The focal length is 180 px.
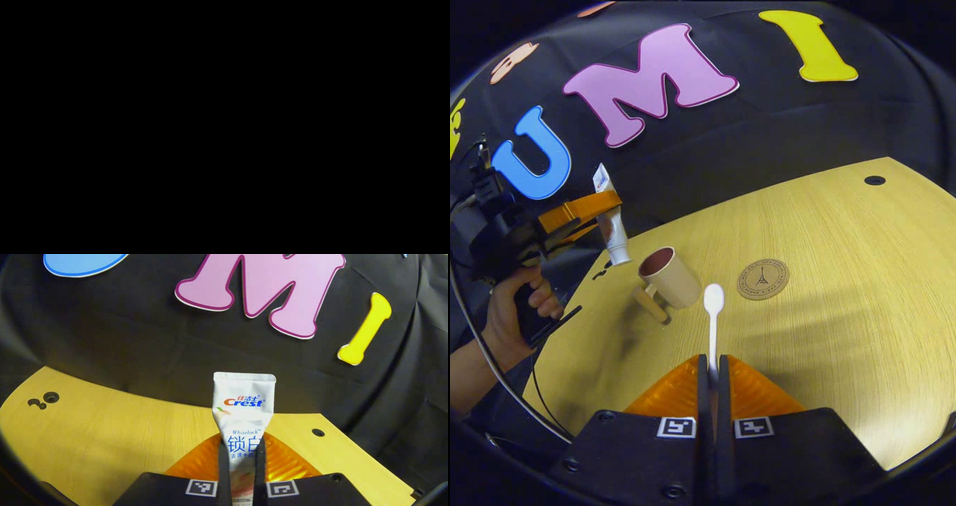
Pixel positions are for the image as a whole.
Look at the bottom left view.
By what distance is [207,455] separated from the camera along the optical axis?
0.364ft

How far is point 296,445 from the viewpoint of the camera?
466mm

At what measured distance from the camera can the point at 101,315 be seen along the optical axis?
0.962ft

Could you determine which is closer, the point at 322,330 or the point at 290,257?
the point at 290,257

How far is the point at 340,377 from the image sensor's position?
0.54 m

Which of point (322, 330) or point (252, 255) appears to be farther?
point (322, 330)

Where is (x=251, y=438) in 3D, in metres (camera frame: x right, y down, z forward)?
(0.019, 0.049, 0.123)

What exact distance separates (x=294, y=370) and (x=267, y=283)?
28.5 cm

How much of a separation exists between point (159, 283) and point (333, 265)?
0.41m

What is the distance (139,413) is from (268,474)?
16.39 inches

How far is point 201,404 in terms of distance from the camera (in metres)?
0.52

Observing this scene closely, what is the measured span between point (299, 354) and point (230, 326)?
211 millimetres

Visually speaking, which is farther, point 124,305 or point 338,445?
point 338,445

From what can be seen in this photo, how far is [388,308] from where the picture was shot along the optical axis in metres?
0.37

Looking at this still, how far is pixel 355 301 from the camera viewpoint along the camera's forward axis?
0.35 metres

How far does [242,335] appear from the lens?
0.38 m

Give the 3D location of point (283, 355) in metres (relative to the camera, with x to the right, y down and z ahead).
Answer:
(0.152, -0.071, 0.434)
